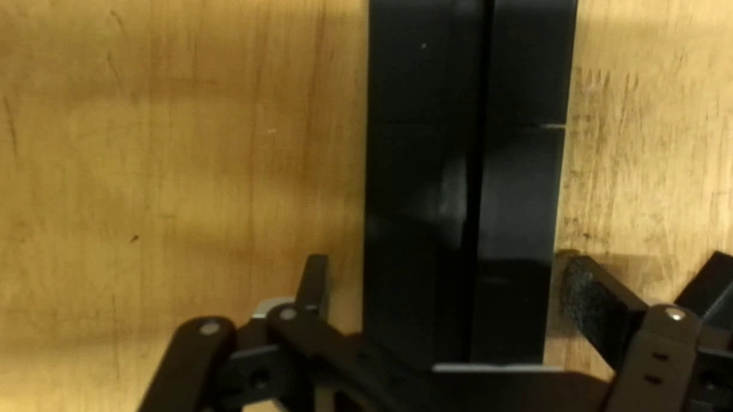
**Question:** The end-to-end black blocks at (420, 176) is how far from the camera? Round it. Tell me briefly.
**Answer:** It's roughly 15cm from the lens.

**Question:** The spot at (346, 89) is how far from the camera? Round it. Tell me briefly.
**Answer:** It's roughly 15cm from the lens.

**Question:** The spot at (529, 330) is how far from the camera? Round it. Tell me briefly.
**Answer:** It's roughly 16cm from the lens.

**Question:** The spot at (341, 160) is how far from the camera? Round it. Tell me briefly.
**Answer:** It's roughly 16cm from the lens.

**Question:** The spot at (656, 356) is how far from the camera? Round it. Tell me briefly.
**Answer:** It's roughly 9cm from the lens.

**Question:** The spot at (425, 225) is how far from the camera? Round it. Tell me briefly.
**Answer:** It's roughly 15cm from the lens.

